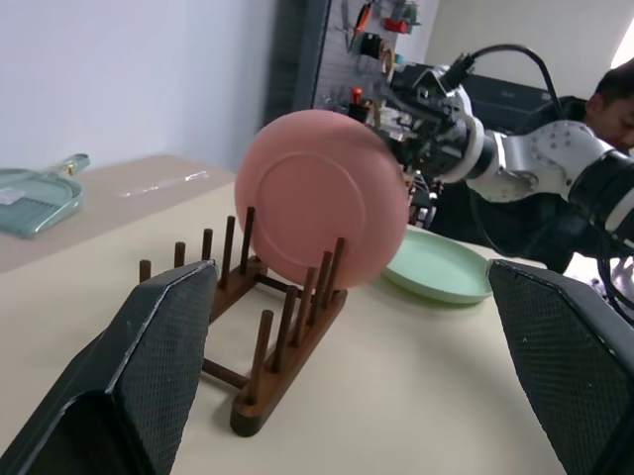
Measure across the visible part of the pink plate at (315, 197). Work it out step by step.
Actual span ≈ 17.3 cm
Endpoints: (234, 188), (408, 208)
Span in pixels = sqrt((408 - 234)^2 + (208 - 188)^2) = 175 px
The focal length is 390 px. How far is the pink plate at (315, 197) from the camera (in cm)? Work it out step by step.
Distance = focal length * actual span / span in pixels = 390 * 17.3 / 175 = 38.6 cm
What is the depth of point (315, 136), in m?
0.348
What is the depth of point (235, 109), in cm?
102.8
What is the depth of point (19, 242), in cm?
42.6
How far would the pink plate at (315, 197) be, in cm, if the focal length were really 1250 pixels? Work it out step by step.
Distance = focal length * actual span / span in pixels = 1250 * 17.3 / 175 = 123.6 cm
